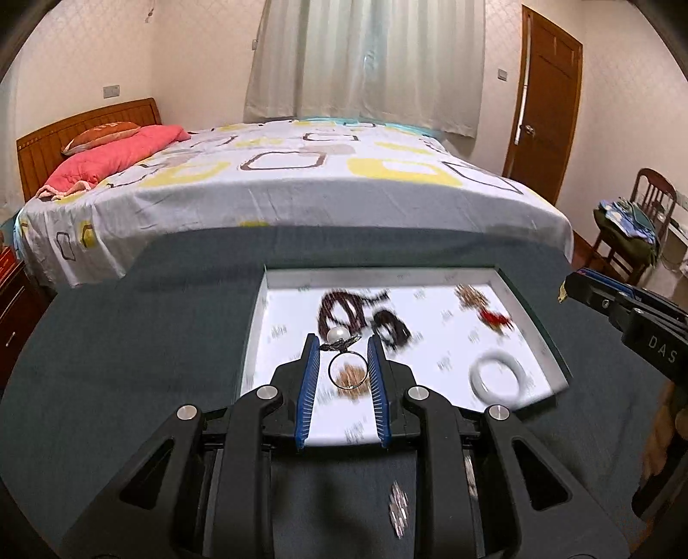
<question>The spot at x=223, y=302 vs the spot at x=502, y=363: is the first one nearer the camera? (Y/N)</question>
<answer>N</answer>
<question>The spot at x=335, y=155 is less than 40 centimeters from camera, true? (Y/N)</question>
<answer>N</answer>
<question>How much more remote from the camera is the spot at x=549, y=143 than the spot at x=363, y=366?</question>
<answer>About 134.5 centimeters</answer>
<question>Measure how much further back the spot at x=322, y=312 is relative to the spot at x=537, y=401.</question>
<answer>About 12.0 centimeters</answer>
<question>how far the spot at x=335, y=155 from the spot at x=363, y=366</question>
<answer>About 61.8 centimeters</answer>
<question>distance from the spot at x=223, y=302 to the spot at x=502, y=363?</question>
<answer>About 34.1 centimeters</answer>
